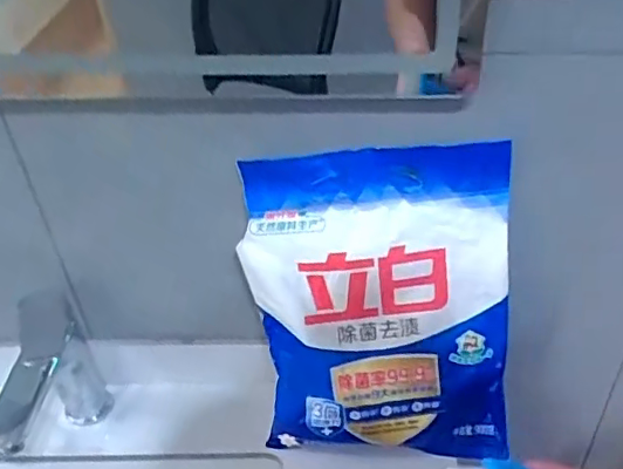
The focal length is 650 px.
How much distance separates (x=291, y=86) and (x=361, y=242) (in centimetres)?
15.0

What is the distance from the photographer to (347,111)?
1.766 ft

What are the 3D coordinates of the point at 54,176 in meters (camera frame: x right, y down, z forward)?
(-0.219, -0.048, 0.591)

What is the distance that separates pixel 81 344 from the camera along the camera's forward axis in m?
0.691

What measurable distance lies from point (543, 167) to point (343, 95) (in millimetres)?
243

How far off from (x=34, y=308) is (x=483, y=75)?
443 mm

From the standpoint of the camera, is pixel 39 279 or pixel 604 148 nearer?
pixel 604 148

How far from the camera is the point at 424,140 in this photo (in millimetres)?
585

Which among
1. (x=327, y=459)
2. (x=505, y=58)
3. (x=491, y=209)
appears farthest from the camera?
(x=327, y=459)

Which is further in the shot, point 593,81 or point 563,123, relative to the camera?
point 563,123

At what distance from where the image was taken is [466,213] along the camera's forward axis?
1.901 feet

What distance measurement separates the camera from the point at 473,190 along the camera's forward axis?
22.43 inches

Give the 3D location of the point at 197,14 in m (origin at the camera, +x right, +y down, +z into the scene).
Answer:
(-0.267, -0.520, 1.641)

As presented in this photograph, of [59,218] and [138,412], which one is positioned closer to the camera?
[59,218]

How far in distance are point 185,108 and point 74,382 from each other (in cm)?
31.9

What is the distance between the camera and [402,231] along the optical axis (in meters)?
0.585

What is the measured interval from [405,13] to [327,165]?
1.730 ft

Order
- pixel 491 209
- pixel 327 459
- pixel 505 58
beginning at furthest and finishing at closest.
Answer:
pixel 327 459
pixel 491 209
pixel 505 58

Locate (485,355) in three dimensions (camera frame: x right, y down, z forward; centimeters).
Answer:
(16.9, 11.8, 61.4)

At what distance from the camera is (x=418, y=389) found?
61.6 centimetres

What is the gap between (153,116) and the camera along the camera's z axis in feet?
1.817

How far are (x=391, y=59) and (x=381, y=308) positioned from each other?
0.228 meters

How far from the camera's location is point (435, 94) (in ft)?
1.676
